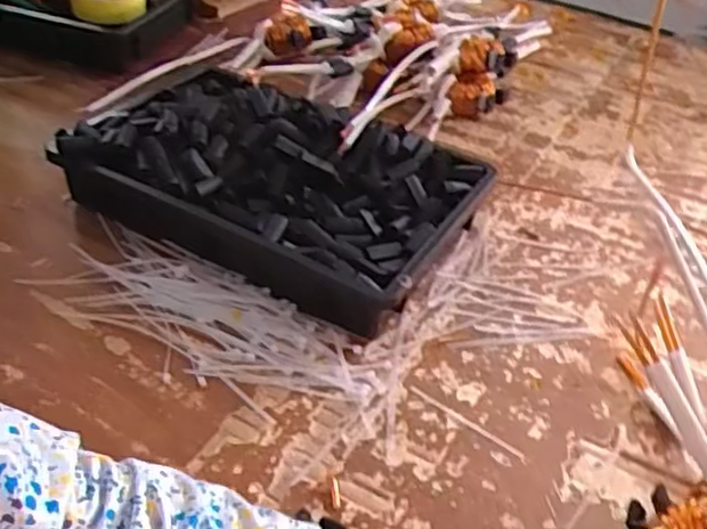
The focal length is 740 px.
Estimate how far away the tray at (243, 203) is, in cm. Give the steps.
Edges: (61, 130), (415, 287)
Real size ≈ 36.9 cm
Apparent size = sqrt((415 - 61)^2 + (287 - 130)^2) = 387 px
Depth = focal length * real size / apparent size = 740 * 36.9 / 387 = 70.6 cm
